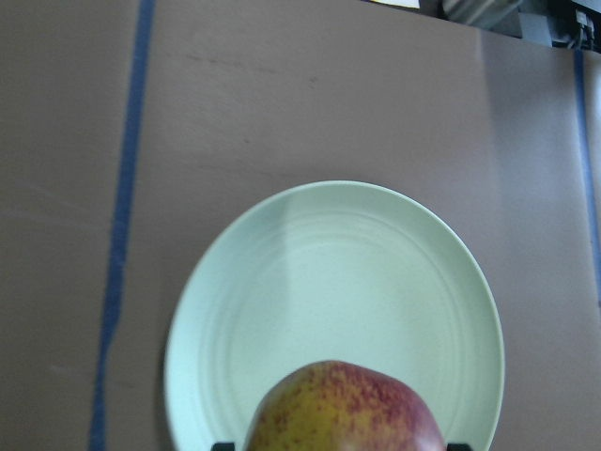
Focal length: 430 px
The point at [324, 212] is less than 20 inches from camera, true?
Yep.
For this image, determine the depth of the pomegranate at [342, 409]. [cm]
Close to 14 centimeters.
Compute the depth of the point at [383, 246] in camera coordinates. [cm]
Estimated at 32 centimeters.
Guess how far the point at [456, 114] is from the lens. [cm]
About 37 centimeters from the camera.
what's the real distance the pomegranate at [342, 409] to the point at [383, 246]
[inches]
I'd say 7 inches.
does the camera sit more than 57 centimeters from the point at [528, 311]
Nope.
